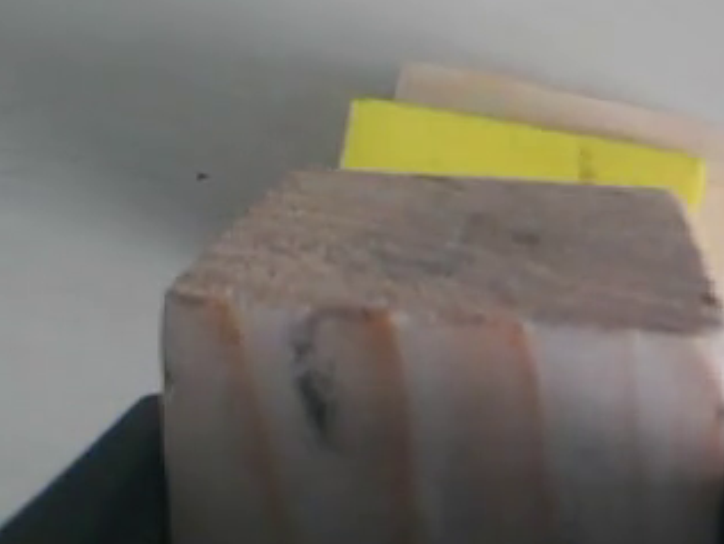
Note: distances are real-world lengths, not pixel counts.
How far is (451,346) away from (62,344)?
0.300 meters

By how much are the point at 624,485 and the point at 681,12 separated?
0.794ft

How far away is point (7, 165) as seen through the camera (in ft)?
1.219

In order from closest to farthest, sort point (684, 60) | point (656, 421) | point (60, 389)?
1. point (656, 421)
2. point (684, 60)
3. point (60, 389)

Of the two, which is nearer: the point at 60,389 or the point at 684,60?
the point at 684,60

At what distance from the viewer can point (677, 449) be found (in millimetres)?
92

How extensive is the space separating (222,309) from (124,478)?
0.017 metres

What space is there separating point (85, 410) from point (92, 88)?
0.337 feet

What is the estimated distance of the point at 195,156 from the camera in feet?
1.159

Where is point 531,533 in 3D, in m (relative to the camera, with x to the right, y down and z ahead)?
(0.013, 0.020, 0.088)

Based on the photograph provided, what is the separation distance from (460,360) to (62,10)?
30.3 centimetres

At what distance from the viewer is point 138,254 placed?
0.362m

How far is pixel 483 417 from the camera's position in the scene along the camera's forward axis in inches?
3.65

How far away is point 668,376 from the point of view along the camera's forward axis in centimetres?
9.0

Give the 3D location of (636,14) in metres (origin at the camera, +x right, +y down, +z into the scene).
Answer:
(0.078, -0.073, 0.311)

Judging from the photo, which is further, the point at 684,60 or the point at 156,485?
the point at 684,60

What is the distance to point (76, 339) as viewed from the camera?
1.215 ft

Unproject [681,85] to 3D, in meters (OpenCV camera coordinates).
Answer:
(0.090, -0.052, 0.310)

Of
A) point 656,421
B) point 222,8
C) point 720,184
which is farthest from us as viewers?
point 222,8

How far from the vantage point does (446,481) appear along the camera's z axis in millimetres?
96

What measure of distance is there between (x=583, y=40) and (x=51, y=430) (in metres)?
0.209

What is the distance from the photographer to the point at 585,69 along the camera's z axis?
31.7cm

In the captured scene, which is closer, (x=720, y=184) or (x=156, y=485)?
(x=156, y=485)
